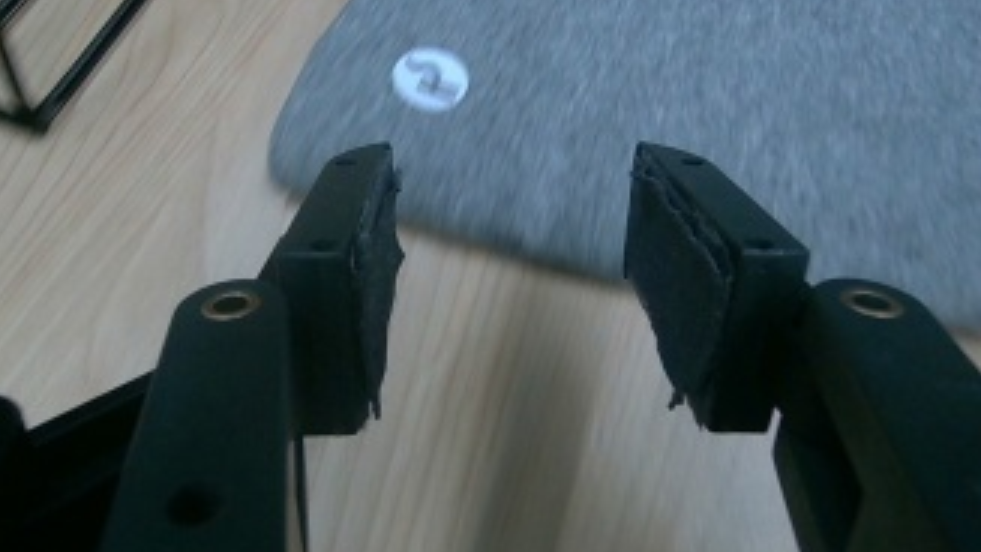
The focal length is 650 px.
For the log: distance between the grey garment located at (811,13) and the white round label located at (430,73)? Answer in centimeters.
9.5 cm
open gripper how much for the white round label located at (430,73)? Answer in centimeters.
1.7 cm
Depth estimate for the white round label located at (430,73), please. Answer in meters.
0.159 m
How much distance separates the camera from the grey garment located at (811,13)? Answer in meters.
0.160 m
